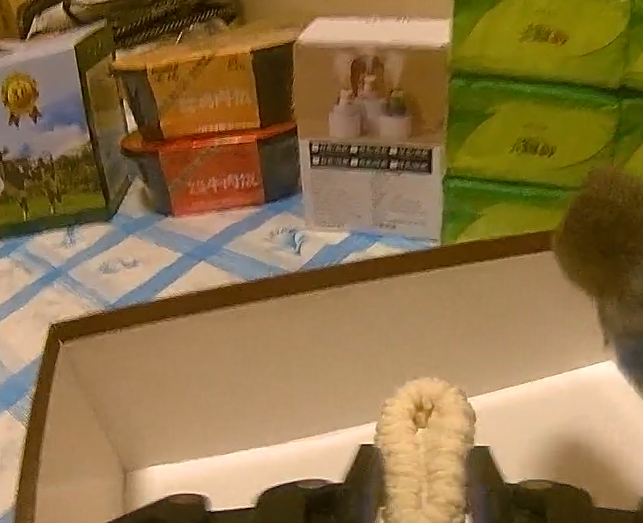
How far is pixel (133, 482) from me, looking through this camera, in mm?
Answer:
Close to 318 mm.
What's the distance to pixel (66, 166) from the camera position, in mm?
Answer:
Around 581 mm.
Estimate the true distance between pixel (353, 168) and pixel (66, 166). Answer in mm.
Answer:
Roughly 311 mm.
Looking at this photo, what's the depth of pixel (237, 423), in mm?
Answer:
Close to 321 mm.
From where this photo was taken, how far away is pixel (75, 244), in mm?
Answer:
I'd say 581 mm.
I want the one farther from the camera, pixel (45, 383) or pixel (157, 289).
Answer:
Pixel (157, 289) is further.
